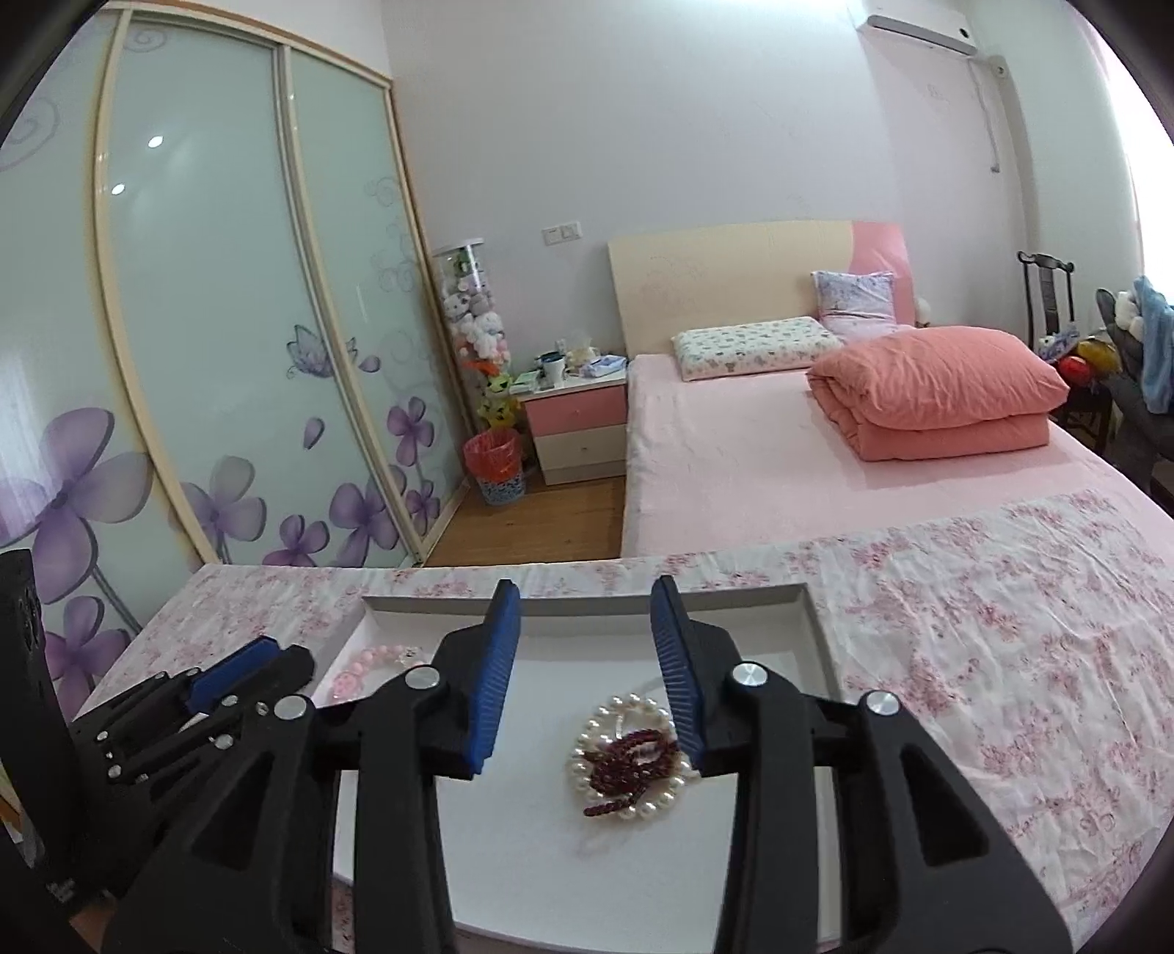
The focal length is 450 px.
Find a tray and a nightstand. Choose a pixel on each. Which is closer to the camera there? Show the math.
Tray: pixel (560, 853), depth ≈ 16.3 cm
Nightstand: pixel (580, 419), depth ≈ 194.3 cm
Compare the depths: 16.3 < 194.3
Closer to the camera: tray
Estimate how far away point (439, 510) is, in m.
1.965
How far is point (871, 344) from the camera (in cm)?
104.3
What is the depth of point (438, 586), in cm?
38.0
